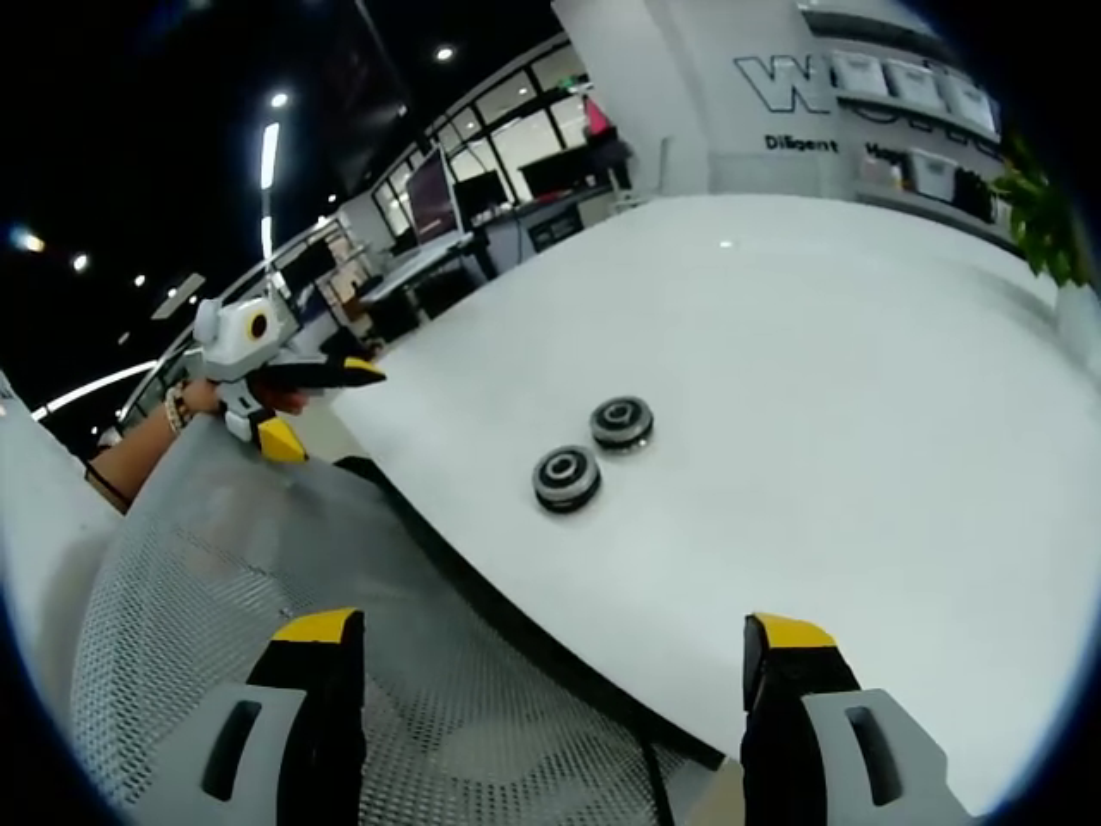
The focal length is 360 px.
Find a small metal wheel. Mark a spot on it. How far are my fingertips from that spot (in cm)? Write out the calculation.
Where the fingertips would meet: pixel (565, 604), depth ≈ 12.5 cm
Small metal wheel: pixel (568, 474), depth ≈ 21.5 cm
Forward = object depth − fingertip depth = 21.5 − 12.5 = 9.0 cm
Right of the fingertips ≈ 0.4 cm
Down from the fingertips ≈ -4.1 cm
Total distance = √(forward² + right² + down²) = √(9.0² + 0.4² + (-4.1)²) = 9.9 cm
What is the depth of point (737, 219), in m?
0.598
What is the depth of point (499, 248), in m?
1.952
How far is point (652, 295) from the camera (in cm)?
41.3
